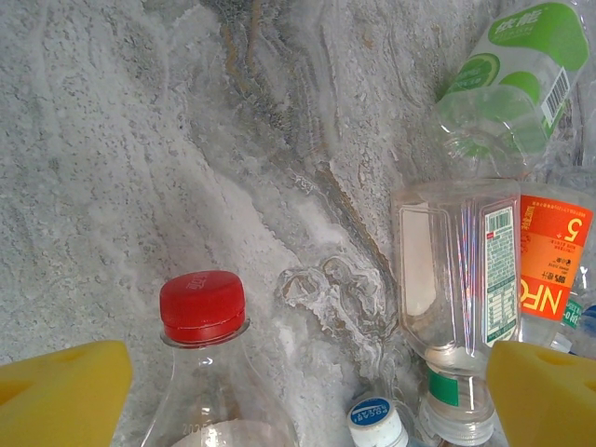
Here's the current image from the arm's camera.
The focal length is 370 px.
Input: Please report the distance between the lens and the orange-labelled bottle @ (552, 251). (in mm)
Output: approximately 232 mm
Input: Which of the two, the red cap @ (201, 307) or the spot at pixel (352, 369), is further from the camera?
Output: the spot at pixel (352, 369)
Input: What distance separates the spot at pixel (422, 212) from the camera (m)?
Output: approximately 0.200 m
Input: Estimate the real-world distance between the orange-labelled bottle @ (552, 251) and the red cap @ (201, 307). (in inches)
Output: approximately 8.8 in
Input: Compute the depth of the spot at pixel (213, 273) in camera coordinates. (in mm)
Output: approximately 139 mm
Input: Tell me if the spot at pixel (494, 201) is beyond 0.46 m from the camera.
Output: nope
